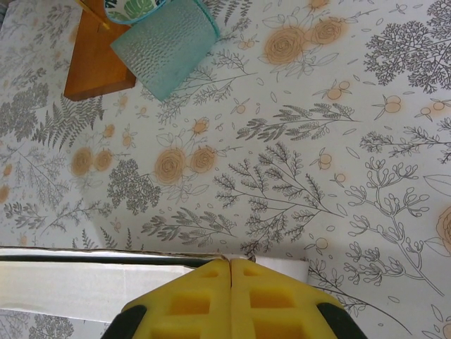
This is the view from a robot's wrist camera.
How far must the arm move sideways so the gripper is aligned with the brown wooden board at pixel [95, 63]? Round it. Reply in plain English. The side-to-side move that centers the gripper on the brown wooden board is 0.18 meters left.
Camera frame question: should the TCP go up or down to point at the teal textured cup? Reply in plain English. In the wrist camera frame, the gripper points at the teal textured cup by going up.
Tell me the sideways offset of the teal textured cup relative to the end effector. Round it. Reply in plain English. The horizontal offset in the image from the tool tip to the teal textured cup is 0.06 meters left.
As the gripper's camera sees it, which way, up or down, to aim at the brown wooden board? Reply in plain English. In the wrist camera image, pointing straight at the brown wooden board requires the gripper to move up.
Tell me whether the jaws would still fall short of the teal textured cup once pushed 0.12 meters along their axis. yes
How far forward along the tool axis does the brown wooden board sit relative to the gripper's fingertips? Round it. Reply in plain English. The forward offset of the brown wooden board from the gripper's fingertips along the tool axis is 0.34 meters.
